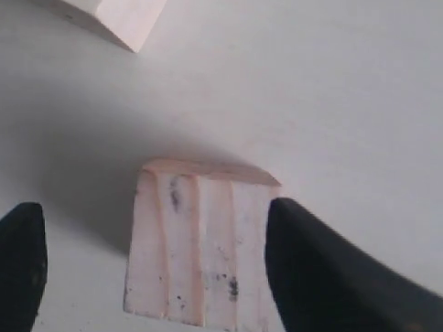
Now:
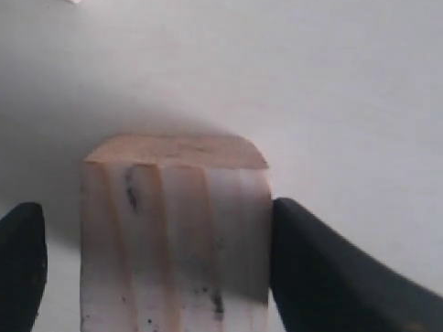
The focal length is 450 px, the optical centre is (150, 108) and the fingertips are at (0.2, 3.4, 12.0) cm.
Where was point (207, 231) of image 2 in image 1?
[230, 229]
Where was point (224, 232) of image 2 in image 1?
[243, 231]
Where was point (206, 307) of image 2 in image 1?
[224, 290]
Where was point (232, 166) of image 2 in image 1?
[252, 182]
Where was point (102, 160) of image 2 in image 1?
[153, 170]
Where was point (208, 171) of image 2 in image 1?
[234, 184]
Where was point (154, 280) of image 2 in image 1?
[185, 265]
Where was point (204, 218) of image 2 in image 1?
[229, 219]
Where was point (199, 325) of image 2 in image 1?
[218, 303]
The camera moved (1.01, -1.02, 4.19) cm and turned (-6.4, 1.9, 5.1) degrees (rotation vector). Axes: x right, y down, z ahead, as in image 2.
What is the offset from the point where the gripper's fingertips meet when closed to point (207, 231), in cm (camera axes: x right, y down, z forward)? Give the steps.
Match in image 1: (230, 229)
Lens distortion: small
Without the rotation = (230, 229) rotated by (6.4, -1.9, -5.1) degrees = (221, 169)
Parallax in y = 169 - 231 = -62 px
Pixels from centre = 169 - 108 = 61 px
Depth = (focal length * move down - pixels from centre * move ahead) / parallax = (450 * (-1.02) - 61 * 4.19) / (-62) = (-459 - 255.59) / (-62) = -714.59 / (-62) = 11.5 cm
Right of the camera = (x - centre x) * depth / focal length = (207 - 150) * 11.5 / 450 = 1.5 cm
Down from the camera = (y - centre y) * depth / focal length = (231 - 108) * 11.5 / 450 = 3.1 cm
From the fingertips = (right, down, depth) - fingertips = (1.5, 3.1, 11.5) - (0.2, 3.4, 12.0) = (1.3, -0.3, -0.5) cm
If I closed now, would that point be between the fingertips? yes
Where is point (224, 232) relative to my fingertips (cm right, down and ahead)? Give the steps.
Match in image 1: (243, 231)
Lens distortion: small
Without the rotation = (243, 231) rotated by (6.4, -1.9, -5.1) degrees = (234, 170)
Parallax in y = 170 - 232 = -62 px
Pixels from centre = 170 - 108 = 62 px
Depth = (focal length * move down - pixels from centre * move ahead) / parallax = (450 * (-1.02) - 62 * 4.19) / (-62) = (-459 - 259.78) / (-62) = -718.78 / (-62) = 11.6 cm
Right of the camera = (x - centre x) * depth / focal length = (224 - 150) * 11.6 / 450 = 1.9 cm
Down from the camera = (y - centre y) * depth / focal length = (232 - 108) * 11.6 / 450 = 3.2 cm
From the fingertips = (right, down, depth) - fingertips = (1.9, 3.2, 11.6) - (0.2, 3.4, 12.0) = (1.7, -0.2, -0.4) cm
If I closed now, would that point be between the fingertips? yes
